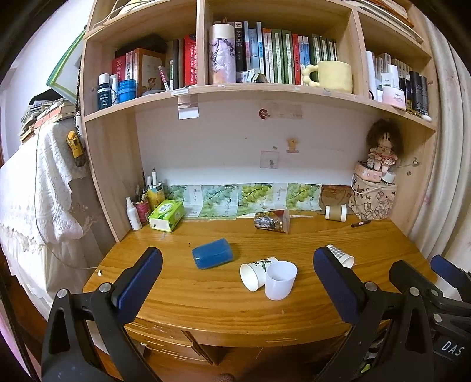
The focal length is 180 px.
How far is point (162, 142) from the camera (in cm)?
67.5
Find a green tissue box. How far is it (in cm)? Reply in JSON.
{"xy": [166, 215], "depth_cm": 60.0}
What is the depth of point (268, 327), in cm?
30.0
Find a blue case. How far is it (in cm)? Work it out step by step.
Pixel: (212, 253)
Endpoints: (194, 261), (231, 248)
Size in pixels = √((231 − 194)² + (261 − 248)²) = 39 px
Actual size ≈ 10.3 cm
Depth = focal length × actual size / size in pixels = 180 × 10.3 / 39 = 47.5 cm
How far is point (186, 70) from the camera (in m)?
0.413
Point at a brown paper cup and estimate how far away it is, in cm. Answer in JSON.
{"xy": [336, 212], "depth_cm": 60.8}
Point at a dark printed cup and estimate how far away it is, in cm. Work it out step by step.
Pixel: (272, 221)
Endpoints: (253, 219), (290, 221)
Size in pixels = √((290 − 253)² + (221 − 219)²) = 37 px
Actual size ≈ 12.1 cm
Depth = focal length × actual size / size in pixels = 180 × 12.1 / 37 = 58.9 cm
